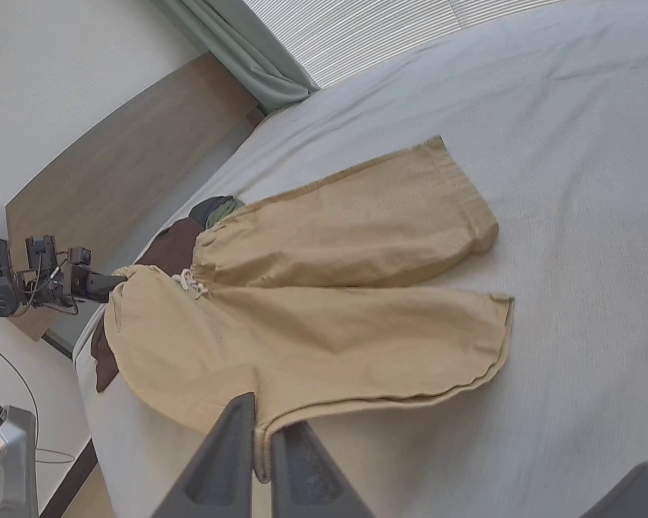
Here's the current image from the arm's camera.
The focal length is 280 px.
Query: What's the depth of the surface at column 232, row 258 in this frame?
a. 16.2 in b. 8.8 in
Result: a.
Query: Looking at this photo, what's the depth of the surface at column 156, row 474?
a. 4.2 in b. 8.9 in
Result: b.
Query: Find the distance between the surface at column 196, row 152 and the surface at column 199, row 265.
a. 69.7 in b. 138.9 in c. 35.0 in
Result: c.
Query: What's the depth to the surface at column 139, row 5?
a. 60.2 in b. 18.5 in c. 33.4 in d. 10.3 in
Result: c.
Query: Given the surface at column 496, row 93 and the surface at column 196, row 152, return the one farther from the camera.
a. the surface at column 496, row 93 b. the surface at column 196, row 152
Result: b.
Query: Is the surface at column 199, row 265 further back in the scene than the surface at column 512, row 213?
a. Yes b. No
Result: a.
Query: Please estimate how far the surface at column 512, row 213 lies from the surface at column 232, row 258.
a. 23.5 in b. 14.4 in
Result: b.
